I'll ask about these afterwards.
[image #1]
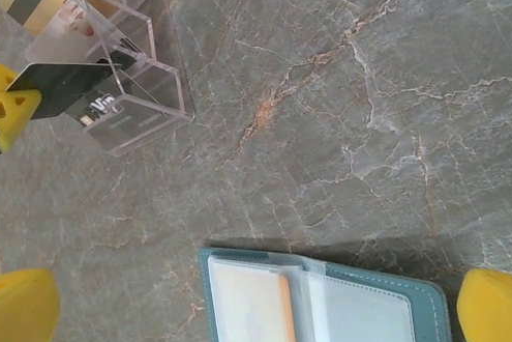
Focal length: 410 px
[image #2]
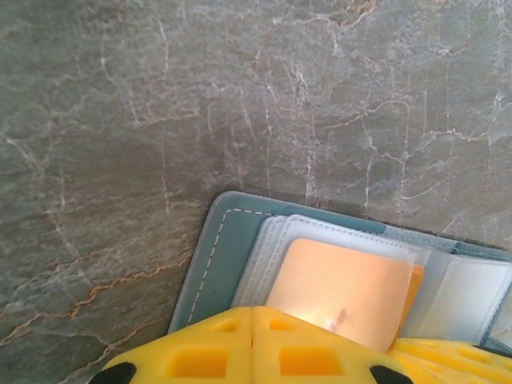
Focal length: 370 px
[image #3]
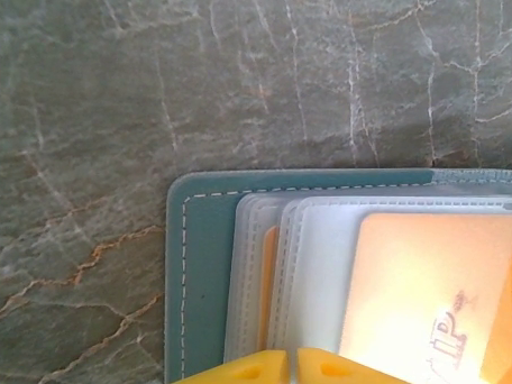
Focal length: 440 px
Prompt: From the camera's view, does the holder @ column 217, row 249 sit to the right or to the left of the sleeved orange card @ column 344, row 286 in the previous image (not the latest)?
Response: left

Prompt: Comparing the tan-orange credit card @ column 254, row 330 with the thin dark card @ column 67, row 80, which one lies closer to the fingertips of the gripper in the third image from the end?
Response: the tan-orange credit card

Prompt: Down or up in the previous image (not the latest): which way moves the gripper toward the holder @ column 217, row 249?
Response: up

